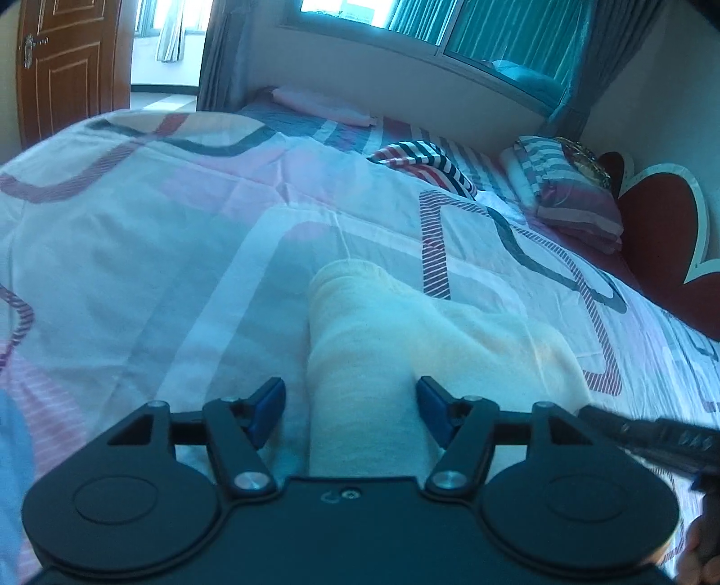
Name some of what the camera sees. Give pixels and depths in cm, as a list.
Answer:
- pale cream garment (374,360): 13.4 cm
- patterned bedspread (135,252): 19.0 cm

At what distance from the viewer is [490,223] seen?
0.385m

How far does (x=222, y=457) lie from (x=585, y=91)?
2128 millimetres

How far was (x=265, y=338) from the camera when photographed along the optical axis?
183 millimetres

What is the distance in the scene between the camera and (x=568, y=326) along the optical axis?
298 mm

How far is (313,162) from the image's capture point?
352 millimetres

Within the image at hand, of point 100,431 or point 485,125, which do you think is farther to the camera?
point 485,125

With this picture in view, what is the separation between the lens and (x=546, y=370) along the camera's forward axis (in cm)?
18.5

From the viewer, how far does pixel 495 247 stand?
0.350 metres

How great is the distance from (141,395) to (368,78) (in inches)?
70.53

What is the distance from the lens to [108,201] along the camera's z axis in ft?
0.691

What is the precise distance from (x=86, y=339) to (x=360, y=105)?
1769mm

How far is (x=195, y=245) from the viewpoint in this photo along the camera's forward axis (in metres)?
0.212

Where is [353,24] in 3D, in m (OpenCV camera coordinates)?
(0.005, -1.442, 1.267)

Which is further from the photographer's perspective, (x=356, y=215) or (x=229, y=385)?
(x=356, y=215)

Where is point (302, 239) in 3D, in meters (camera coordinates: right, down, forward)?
(-0.038, -0.051, 0.253)

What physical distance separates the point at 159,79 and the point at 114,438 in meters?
3.822

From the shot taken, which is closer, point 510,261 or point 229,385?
point 229,385
